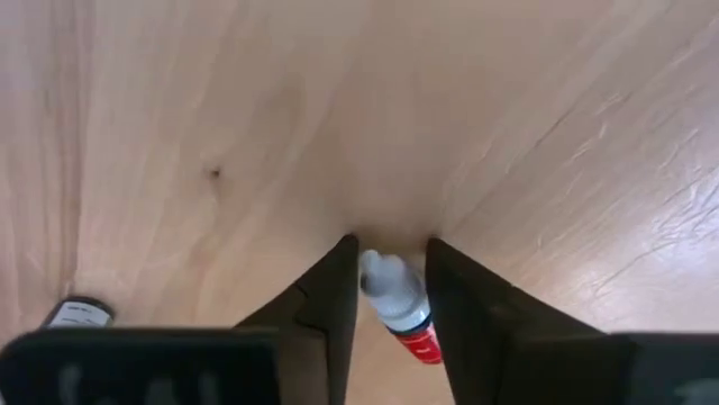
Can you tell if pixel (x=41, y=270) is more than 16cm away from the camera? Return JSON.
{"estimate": false}
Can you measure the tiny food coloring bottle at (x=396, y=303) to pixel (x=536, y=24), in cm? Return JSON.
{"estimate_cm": 7.1}
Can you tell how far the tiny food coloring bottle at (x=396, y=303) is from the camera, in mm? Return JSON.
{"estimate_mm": 98}
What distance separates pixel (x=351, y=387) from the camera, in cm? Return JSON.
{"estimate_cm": 15.7}
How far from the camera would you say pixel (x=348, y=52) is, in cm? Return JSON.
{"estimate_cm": 6.3}
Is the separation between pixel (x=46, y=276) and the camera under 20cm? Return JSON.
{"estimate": true}
